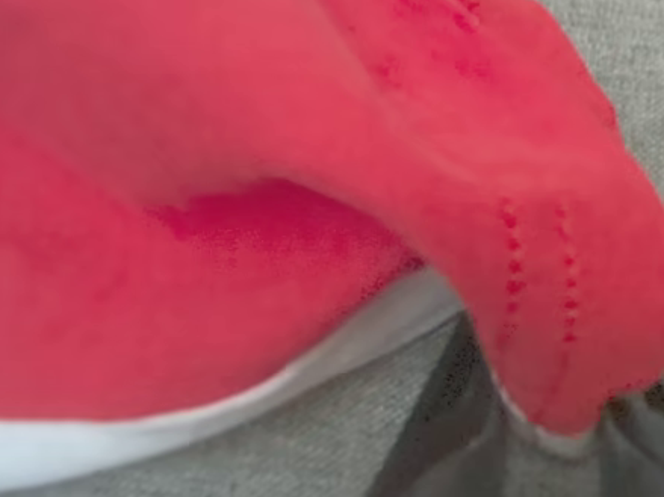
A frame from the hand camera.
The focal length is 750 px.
[request] From the camera, how far is point 127,239? I need it in inches.
[reply] 4.2
[request] What distance is point 29,265 from the camera at? I need it in inches.
[reply] 4.3
[request] What is the Euclidean distance between point 26,172 and point 581,401? I need it in inches.
[reply] 3.1
[request] Camera-to-point 277,325 range? I need it in inches.
[reply] 3.8
[request] Next, the distance between point 29,265 and point 127,239. I need it in inches.
[reply] 0.5
